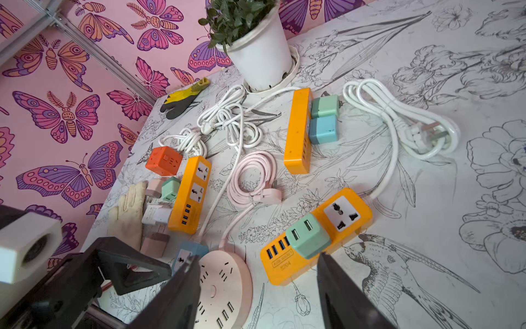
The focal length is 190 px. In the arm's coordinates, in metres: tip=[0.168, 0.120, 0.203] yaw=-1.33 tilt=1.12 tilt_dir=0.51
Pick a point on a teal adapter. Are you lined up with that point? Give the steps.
Teal adapter: at (307, 237)
Going straight down, the gripper lands at: (332, 283)
Offset right in the picture ≈ -0.004 m
Offset up in the picture ≈ 0.038 m
Picture right, in the arm's axes = (cos(yaw), sin(yaw)) = (cos(-1.33), sin(-1.33)) = (0.238, -0.971)
Picture up, in the arm's axes = (-sin(yaw), cos(yaw)) = (0.971, 0.238)
Move = offset right × picture right + offset up × picture up = -0.004 × (0.238, -0.971) + 0.038 × (0.971, 0.238) = (0.036, 0.013) m
Target = tip + move = (0.168, 0.120) + (0.036, 0.013) = (0.204, 0.133) m
Length of the move = √(0.036² + 0.013²) = 0.038 m
Lined up (within 0.02 m)? 0.038 ≥ 0.02, so no
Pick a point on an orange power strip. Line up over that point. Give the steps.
Orange power strip: at (183, 221)
Going straight down, the gripper lands at: (332, 283)
Offset right in the picture ≈ -0.257 m
Offset up in the picture ≈ 0.098 m
Picture right, in the arm's axes = (cos(yaw), sin(yaw)) = (cos(-1.33), sin(-1.33)) = (0.238, -0.971)
Picture up, in the arm's axes = (-sin(yaw), cos(yaw)) = (0.971, 0.238)
Move = offset right × picture right + offset up × picture up = -0.257 × (0.238, -0.971) + 0.098 × (0.971, 0.238) = (0.034, 0.273) m
Target = tip + move = (0.168, 0.120) + (0.034, 0.273) = (0.202, 0.393) m
Length of the move = √(0.034² + 0.273²) = 0.275 m
Lined up before moving (within 0.02 m)? 0.275 ≥ 0.02, so no
